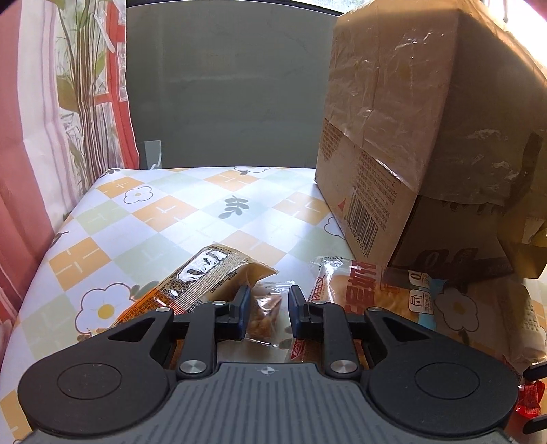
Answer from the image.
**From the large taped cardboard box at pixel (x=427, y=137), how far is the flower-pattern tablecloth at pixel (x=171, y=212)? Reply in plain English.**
The 3D distance between the large taped cardboard box at pixel (x=427, y=137) and the flower-pattern tablecloth at pixel (x=171, y=212) comes to 24.8 centimetres.

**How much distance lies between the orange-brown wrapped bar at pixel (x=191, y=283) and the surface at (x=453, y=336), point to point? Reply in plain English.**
The segment joining the orange-brown wrapped bar at pixel (x=191, y=283) and the surface at (x=453, y=336) has a length of 20.9 centimetres.

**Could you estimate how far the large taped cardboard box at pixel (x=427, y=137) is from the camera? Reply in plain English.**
The camera sees the large taped cardboard box at pixel (x=427, y=137) at a depth of 11.7 centimetres.

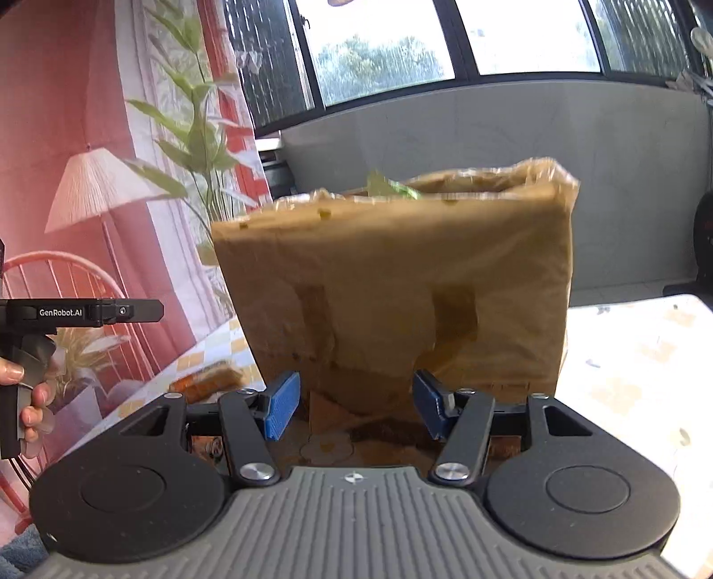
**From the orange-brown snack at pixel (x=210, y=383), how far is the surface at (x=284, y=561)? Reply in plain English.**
The 3D distance between the orange-brown snack at pixel (x=210, y=383) and the surface at (x=284, y=561) comes to 44.5 centimetres.

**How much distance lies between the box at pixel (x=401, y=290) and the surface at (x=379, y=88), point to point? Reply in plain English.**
The segment joining the box at pixel (x=401, y=290) and the surface at (x=379, y=88) has a length of 152.9 centimetres.

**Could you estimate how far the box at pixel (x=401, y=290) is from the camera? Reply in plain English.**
The camera sees the box at pixel (x=401, y=290) at a depth of 21.4 centimetres.

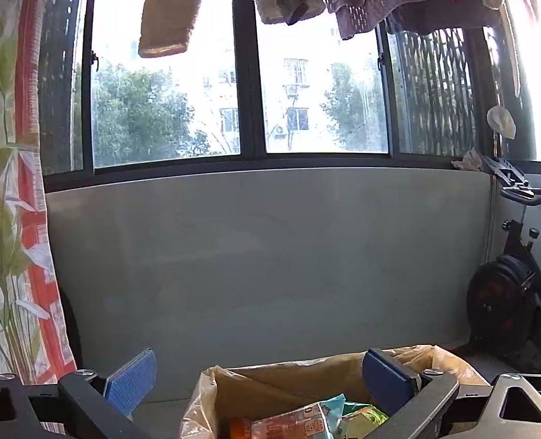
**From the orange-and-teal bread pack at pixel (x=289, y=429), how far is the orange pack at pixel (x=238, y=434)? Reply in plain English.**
The 3D distance between the orange-and-teal bread pack at pixel (x=289, y=429) and the orange pack at pixel (x=238, y=434) comes to 9.1 centimetres.

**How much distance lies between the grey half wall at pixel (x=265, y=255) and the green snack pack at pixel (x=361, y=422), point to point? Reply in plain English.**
The segment joining the grey half wall at pixel (x=265, y=255) and the green snack pack at pixel (x=361, y=422) has a length of 122.7 centimetres.

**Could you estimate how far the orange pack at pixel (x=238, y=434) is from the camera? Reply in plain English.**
The camera sees the orange pack at pixel (x=238, y=434) at a depth of 35.5 centimetres.

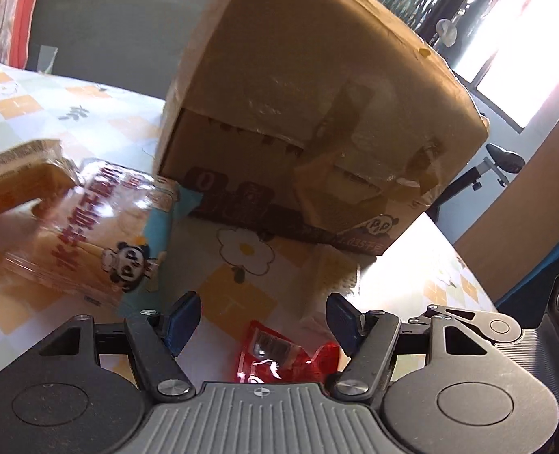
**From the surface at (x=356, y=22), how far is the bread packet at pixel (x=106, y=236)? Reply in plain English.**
The 3D distance between the surface at (x=356, y=22) and the bread packet at pixel (x=106, y=236) comes to 21.0 centimetres.

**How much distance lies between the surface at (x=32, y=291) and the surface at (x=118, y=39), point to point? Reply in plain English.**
The segment joining the surface at (x=32, y=291) and the surface at (x=118, y=39) has a length of 133.9 centimetres.

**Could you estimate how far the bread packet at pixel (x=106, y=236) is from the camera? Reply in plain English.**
The camera sees the bread packet at pixel (x=106, y=236) at a depth of 15.6 centimetres.

